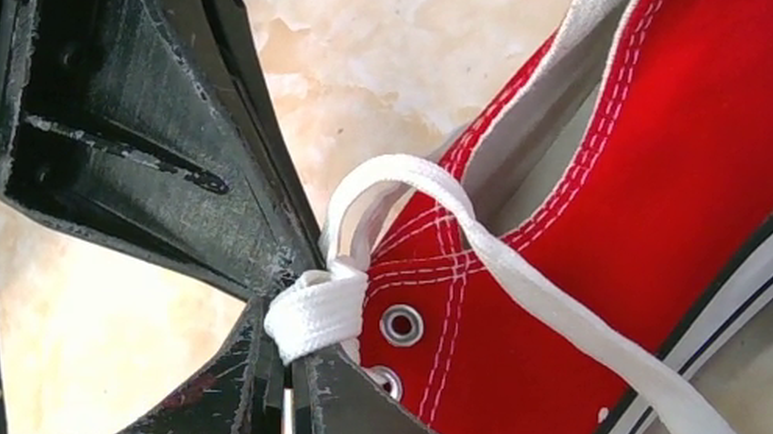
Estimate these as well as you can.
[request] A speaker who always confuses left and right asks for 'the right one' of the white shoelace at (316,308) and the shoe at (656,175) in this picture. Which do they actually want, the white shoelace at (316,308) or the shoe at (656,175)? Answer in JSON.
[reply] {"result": "the white shoelace"}
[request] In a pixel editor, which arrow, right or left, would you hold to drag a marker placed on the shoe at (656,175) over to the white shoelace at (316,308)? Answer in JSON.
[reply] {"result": "left"}
